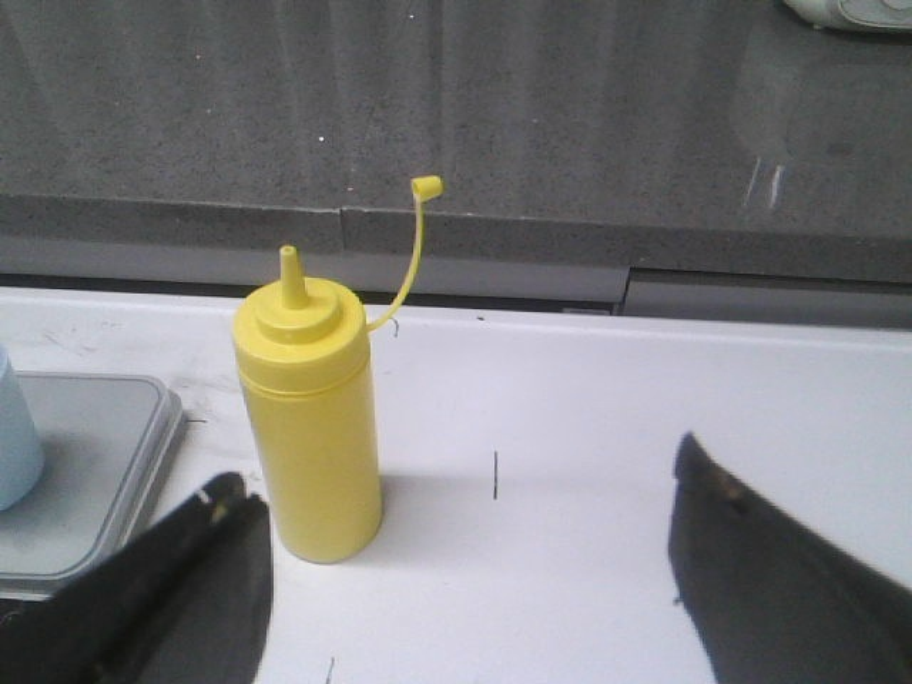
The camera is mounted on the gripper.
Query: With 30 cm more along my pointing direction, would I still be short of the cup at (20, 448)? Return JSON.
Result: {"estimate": false}
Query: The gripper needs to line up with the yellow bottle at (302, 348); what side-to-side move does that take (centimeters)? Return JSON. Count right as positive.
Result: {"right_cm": -6.8}
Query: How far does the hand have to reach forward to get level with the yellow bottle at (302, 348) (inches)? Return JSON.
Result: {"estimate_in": 7.1}
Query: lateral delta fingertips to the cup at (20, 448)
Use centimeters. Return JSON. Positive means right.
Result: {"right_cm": -23.2}
